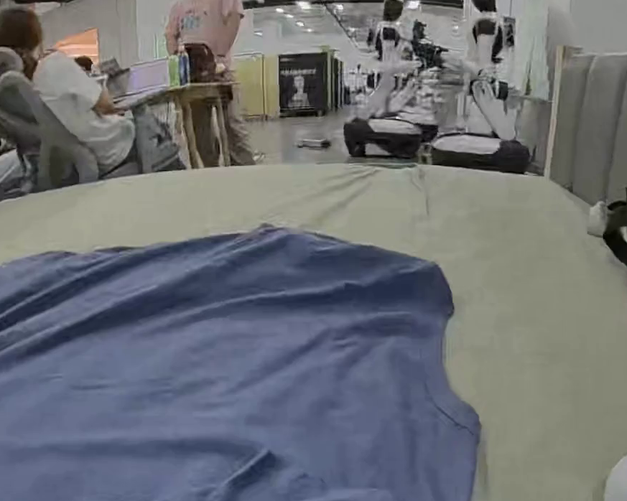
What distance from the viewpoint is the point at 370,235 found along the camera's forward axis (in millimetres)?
581

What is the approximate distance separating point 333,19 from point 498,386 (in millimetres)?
7332

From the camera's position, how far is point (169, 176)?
108.3 cm

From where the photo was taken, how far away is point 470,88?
9.229 feet

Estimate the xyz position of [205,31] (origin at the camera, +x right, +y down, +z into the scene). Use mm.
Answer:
(-708, -1430, 2406)

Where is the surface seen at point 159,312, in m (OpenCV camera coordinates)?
(-0.157, 0.057, 0.396)

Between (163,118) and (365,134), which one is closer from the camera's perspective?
(163,118)

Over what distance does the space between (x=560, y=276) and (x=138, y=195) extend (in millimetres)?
871

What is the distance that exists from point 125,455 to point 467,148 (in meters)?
2.99

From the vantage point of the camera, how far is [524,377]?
286 mm

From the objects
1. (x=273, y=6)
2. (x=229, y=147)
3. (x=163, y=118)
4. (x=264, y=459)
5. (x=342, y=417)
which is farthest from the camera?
(x=273, y=6)

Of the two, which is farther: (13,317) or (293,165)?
(293,165)

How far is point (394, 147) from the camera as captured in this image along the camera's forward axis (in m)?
3.75

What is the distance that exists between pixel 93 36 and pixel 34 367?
286.78 inches

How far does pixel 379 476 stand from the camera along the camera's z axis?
21.1 cm

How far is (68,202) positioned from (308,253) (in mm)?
859

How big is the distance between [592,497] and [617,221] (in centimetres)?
46.6

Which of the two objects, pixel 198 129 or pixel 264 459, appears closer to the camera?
pixel 264 459

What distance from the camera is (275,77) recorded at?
665.9cm

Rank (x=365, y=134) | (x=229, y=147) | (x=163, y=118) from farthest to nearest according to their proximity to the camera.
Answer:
1. (x=365, y=134)
2. (x=229, y=147)
3. (x=163, y=118)

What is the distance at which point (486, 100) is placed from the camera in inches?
109.18

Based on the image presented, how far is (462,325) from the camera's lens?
0.36 m

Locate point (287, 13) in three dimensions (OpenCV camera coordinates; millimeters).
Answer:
(-530, -4124, 6451)
